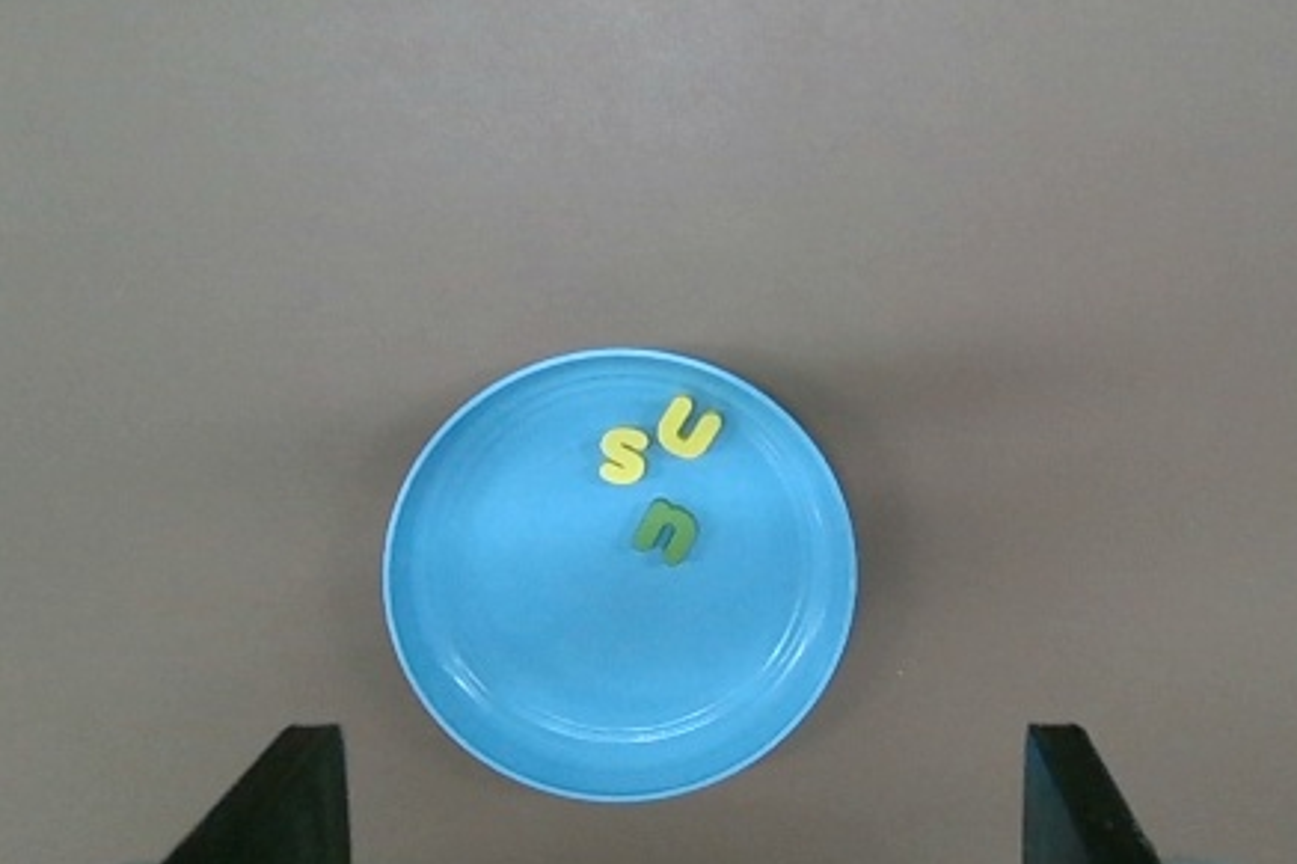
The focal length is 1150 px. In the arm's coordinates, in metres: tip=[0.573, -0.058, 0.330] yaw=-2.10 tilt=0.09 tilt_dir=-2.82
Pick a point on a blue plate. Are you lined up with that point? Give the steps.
Blue plate: pixel (618, 610)
Where the gripper would land: (687, 356)
Offset right in the picture ≈ -0.033 m
Offset up in the picture ≈ -0.116 m
Picture right, in the arm's axes = (cos(yaw), sin(yaw)) = (cos(-2.10), sin(-2.10)) = (-0.505, -0.863)
Picture up, in the arm's axes = (-sin(yaw), cos(yaw)) = (0.863, -0.505)
Move = offset right × picture right + offset up × picture up = -0.033 × (-0.505, -0.863) + (-0.116) × (0.863, -0.505) = (-0.083, 0.087) m
New position = tip + move = (0.573, -0.058) + (-0.083, 0.087) = (0.490, 0.029) m
Length of the move = √((-0.083)² + 0.087²) = 0.120 m
Lined up (within 0.02 m)? 0.120 ≥ 0.02, so no
